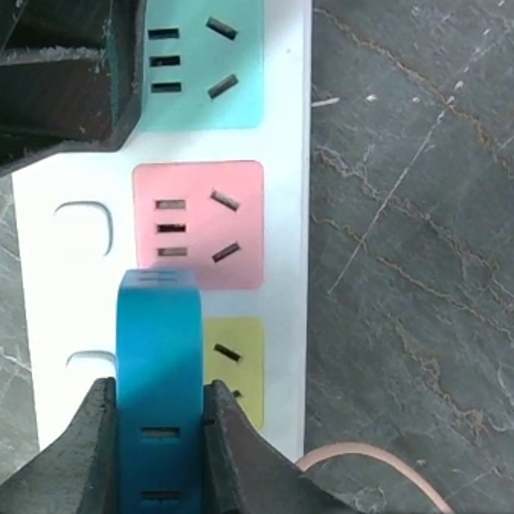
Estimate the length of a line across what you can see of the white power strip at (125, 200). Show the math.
Real size: about 7.7 cm
Edge pixels: (15, 199), (306, 204)
Apparent size = sqrt((306 - 15)^2 + (204 - 199)^2) = 291 px
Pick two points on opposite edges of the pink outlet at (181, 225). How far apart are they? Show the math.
Real size: about 3.3 cm
Edge pixels: (136, 225), (263, 225)
Apparent size = 263 - 136 = 127 px
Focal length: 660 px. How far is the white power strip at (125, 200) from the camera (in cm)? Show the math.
Depth = focal length * real size / apparent size = 660 * 7.7 / 291 = 17.5 cm
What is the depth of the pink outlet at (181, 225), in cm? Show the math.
Depth = focal length * real size / apparent size = 660 * 3.3 / 127 = 17.1 cm
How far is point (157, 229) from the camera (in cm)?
17.5
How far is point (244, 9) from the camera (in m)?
0.158
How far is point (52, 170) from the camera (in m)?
0.172
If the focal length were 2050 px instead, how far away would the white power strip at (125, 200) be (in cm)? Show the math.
Depth = focal length * real size / apparent size = 2050 * 7.7 / 291 = 54.2 cm
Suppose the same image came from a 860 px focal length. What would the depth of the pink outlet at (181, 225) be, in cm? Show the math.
Depth = focal length * real size / apparent size = 860 * 3.3 / 127 = 22.3 cm
